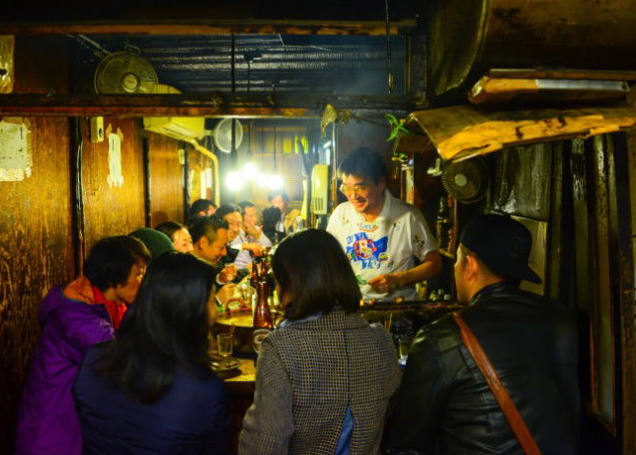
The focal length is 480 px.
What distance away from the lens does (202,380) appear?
7.07 ft

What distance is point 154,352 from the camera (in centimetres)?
212

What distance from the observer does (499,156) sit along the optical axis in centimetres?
525

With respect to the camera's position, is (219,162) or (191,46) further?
(219,162)

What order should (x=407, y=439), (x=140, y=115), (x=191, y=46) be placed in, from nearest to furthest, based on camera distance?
(x=407, y=439) < (x=140, y=115) < (x=191, y=46)

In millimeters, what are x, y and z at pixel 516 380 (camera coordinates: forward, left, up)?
(2171, -907, -695)

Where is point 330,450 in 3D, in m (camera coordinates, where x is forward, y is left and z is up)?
(2.19, -0.06, -1.02)

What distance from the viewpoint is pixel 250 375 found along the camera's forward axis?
3.66 metres

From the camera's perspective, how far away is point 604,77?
8.46ft

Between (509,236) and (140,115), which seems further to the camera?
(140,115)

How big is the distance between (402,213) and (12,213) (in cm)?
396

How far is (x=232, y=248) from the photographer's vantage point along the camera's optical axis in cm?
905

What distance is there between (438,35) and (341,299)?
7.46ft

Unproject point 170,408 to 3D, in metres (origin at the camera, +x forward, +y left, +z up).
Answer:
(2.07, 0.64, -0.78)

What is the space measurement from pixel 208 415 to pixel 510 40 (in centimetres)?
240

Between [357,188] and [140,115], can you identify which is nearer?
[140,115]

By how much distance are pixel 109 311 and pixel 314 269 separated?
7.14 feet

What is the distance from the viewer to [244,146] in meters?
16.4

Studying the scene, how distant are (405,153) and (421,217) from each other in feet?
3.00

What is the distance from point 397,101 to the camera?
335 cm

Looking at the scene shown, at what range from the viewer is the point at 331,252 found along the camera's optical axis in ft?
7.69

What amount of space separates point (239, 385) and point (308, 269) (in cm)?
169

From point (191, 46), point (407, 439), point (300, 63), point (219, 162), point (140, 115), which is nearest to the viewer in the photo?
point (407, 439)
